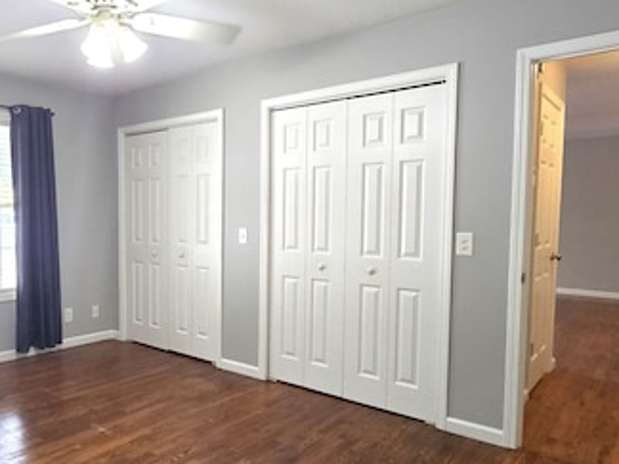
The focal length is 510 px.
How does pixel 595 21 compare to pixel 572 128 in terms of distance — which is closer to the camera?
pixel 595 21

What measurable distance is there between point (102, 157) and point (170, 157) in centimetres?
82

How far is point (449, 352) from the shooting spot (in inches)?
124

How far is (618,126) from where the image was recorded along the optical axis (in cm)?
798

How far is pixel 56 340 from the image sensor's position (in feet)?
13.5

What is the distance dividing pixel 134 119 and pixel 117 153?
40 cm

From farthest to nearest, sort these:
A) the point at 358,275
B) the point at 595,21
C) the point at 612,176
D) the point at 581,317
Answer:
the point at 612,176 → the point at 581,317 → the point at 358,275 → the point at 595,21

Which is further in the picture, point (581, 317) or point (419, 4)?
point (581, 317)

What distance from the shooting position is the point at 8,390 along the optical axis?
10.5 ft

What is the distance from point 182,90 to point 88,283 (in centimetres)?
201

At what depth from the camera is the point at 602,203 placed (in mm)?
8464

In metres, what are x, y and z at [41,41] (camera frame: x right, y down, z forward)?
(-1.79, -1.27, 3.12)

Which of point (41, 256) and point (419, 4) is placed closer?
point (419, 4)

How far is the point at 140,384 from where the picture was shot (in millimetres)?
3521

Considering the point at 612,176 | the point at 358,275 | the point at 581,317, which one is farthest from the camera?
the point at 612,176

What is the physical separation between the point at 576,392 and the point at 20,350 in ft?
14.0

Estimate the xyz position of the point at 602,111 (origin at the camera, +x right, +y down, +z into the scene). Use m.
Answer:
(3.22, -1.36, 6.88)

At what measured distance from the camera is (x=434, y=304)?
127 inches

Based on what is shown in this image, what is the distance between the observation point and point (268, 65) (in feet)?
12.4

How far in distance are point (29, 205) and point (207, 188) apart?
1520 millimetres

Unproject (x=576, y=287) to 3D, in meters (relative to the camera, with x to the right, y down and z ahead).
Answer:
(3.79, 0.87, 8.67)

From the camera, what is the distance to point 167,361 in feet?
13.6

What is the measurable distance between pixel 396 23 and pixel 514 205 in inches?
50.3
